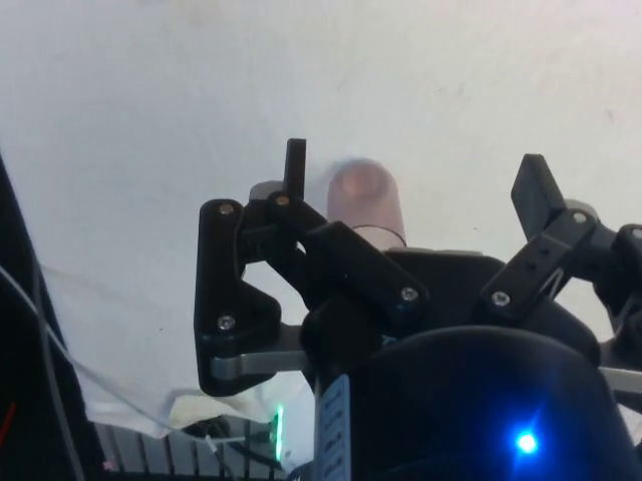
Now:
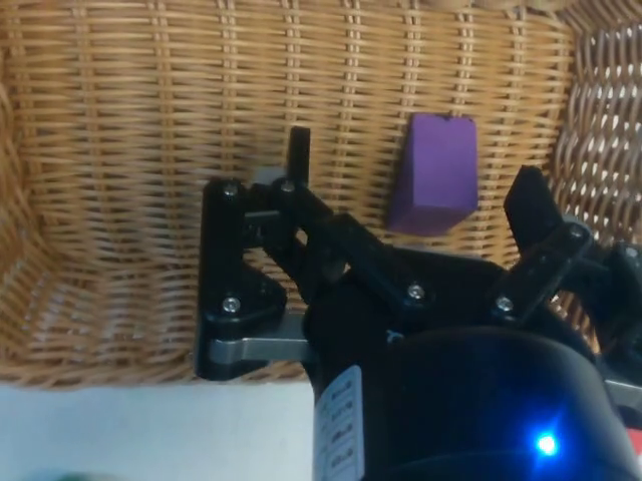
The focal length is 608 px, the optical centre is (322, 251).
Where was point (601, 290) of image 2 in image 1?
moved
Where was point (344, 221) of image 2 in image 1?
moved
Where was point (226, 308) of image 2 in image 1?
moved
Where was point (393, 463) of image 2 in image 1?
on the gripper
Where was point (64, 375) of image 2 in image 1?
out of view
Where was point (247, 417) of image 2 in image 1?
out of view
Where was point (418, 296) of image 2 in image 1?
moved
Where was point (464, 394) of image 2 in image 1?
on the gripper
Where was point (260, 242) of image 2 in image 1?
moved
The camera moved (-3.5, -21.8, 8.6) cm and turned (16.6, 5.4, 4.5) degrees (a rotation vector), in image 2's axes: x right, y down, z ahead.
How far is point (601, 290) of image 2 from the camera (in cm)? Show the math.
Match in image 1: it moved, so can't triangulate
Depth ~ 17.3 cm
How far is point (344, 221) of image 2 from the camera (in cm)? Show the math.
Match in image 1: it moved, so can't triangulate
Depth ~ 16.0 cm
